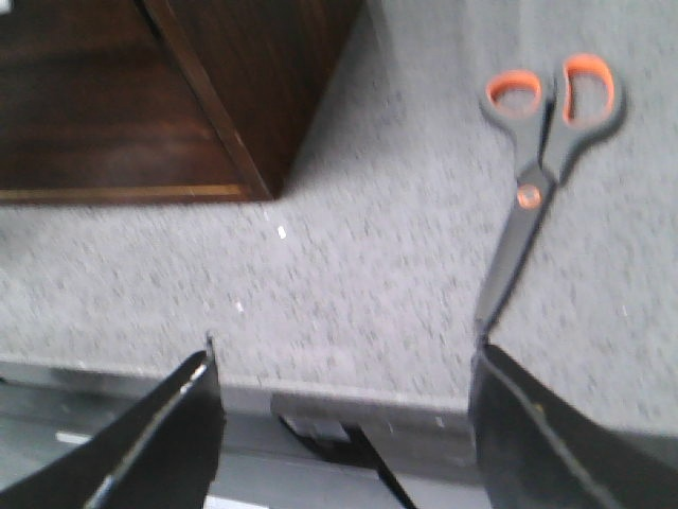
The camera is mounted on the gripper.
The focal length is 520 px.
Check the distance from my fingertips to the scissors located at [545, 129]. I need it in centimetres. The distance from the fingertips to the scissors located at [545, 129] is 22.1 cm.
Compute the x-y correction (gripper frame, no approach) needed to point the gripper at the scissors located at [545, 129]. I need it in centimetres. The sideways and vertical offset from the gripper's axis to the scissors located at [545, 129] is 11.2 cm to the right and 2.9 cm up.
